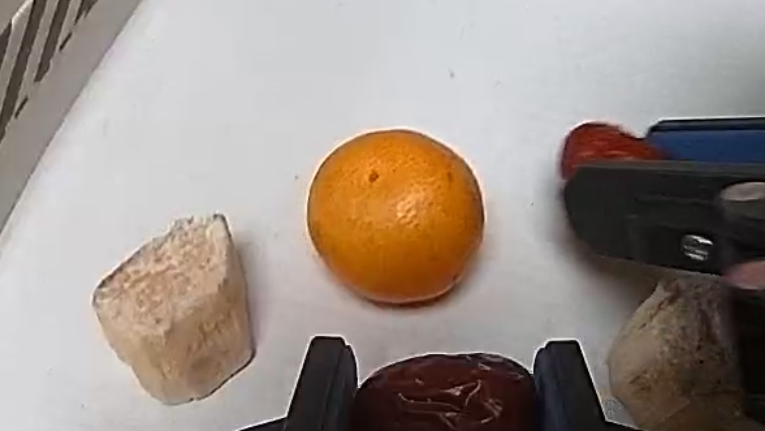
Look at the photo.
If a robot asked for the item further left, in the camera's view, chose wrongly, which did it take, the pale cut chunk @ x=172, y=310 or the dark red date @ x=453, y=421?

The dark red date.

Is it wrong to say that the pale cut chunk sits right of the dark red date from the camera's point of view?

Yes.

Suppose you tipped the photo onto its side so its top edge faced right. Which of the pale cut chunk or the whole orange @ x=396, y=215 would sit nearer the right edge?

The whole orange.

